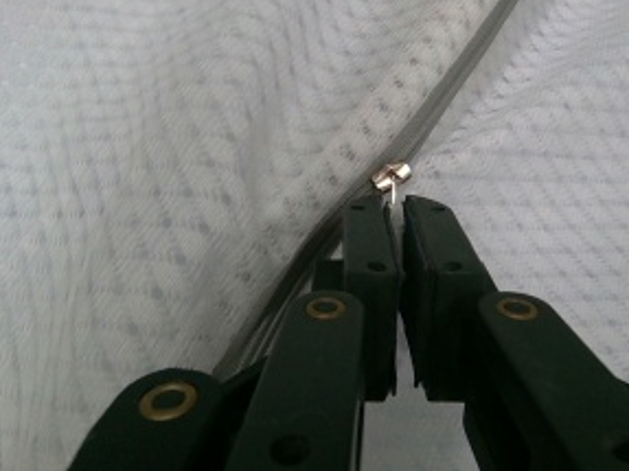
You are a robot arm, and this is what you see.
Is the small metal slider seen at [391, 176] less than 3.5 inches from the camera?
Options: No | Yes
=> No
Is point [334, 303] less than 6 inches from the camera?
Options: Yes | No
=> Yes
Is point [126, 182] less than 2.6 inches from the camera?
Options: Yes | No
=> No
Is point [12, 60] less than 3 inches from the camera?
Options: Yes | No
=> No
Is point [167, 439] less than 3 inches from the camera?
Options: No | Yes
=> Yes
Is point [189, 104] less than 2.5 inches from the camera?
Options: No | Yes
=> No
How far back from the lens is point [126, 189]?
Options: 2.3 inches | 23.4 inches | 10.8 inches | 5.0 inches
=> 5.0 inches
